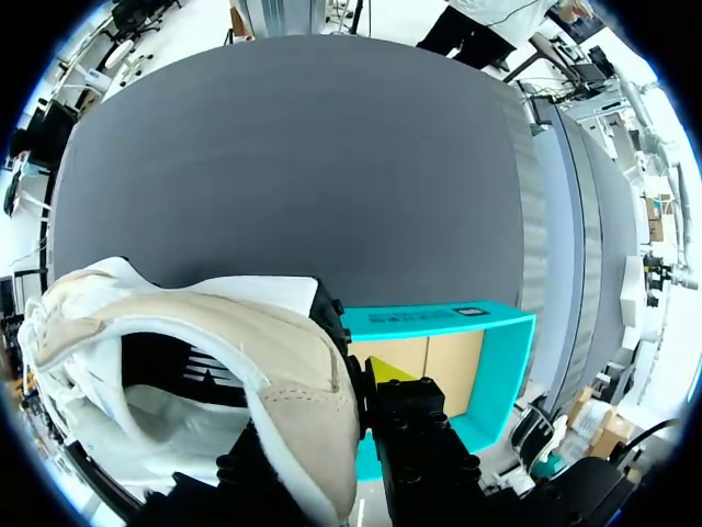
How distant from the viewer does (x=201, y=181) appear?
35.0 cm

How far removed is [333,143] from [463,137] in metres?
0.29

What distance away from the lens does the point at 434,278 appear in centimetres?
41.4

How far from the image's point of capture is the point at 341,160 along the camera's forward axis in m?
0.38

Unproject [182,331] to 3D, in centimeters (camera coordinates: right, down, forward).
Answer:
(-6.2, 2.3, 6.8)

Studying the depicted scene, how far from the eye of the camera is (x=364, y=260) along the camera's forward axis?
0.40 meters

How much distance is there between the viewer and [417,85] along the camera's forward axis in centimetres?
38.9

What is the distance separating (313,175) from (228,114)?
0.24 meters

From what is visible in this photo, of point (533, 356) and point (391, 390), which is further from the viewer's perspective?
point (533, 356)

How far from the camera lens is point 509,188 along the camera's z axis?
42.9 centimetres

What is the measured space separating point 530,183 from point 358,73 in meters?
0.50

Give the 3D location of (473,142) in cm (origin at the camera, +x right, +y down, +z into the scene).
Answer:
(28.0, -28.7, 41.2)

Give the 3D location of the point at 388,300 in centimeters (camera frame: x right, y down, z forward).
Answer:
(7.0, 5.5, 40.5)

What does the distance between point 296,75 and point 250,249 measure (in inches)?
15.11

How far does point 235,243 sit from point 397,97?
17.28 inches

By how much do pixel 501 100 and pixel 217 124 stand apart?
735 millimetres

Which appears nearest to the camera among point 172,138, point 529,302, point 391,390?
point 391,390

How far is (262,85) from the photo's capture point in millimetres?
348

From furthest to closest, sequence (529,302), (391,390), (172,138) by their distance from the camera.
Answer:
1. (529,302)
2. (172,138)
3. (391,390)

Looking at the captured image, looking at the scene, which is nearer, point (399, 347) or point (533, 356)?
point (399, 347)

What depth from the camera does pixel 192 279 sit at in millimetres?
359

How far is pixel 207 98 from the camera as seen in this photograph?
0.33m
